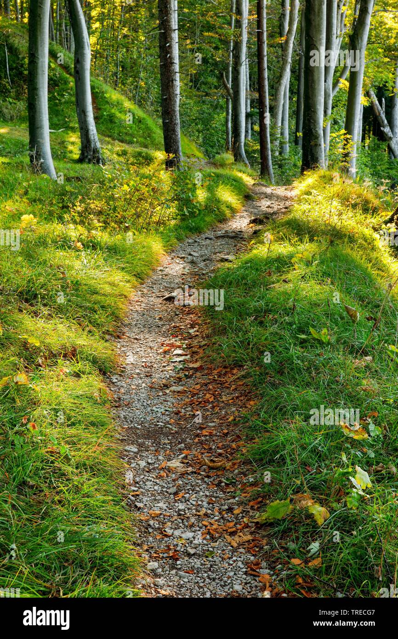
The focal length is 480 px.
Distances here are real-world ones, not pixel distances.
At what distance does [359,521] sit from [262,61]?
1606cm

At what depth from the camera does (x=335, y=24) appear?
14.6 metres

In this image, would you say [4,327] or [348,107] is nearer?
[4,327]

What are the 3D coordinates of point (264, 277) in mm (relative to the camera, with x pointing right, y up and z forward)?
(801, 512, 5934)

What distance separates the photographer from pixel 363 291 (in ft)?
18.2

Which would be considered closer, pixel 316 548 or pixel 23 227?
pixel 316 548

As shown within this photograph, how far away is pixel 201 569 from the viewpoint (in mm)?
2896

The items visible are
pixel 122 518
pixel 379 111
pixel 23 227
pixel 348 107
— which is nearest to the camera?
pixel 122 518

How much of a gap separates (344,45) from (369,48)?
10.6 m

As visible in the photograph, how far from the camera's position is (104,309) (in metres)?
5.63

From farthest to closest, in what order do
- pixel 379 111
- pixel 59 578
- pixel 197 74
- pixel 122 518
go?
pixel 197 74 → pixel 379 111 → pixel 122 518 → pixel 59 578

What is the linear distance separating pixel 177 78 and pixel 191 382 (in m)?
8.30

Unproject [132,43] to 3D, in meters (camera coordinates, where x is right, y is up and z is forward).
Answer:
(-3.48, 14.33, 25.06)

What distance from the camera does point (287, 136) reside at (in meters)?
23.5

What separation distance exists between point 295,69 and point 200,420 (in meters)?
34.5

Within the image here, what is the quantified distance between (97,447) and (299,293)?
2.84m

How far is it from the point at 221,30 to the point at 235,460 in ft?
56.3

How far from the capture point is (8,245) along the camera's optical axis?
18.2 feet

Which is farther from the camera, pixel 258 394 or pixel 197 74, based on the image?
pixel 197 74

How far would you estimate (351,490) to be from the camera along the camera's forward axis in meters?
2.90

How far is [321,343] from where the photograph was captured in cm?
457

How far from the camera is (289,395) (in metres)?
4.00

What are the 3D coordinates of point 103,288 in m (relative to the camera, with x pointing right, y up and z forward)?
(-1.15, 0.37, 5.82)
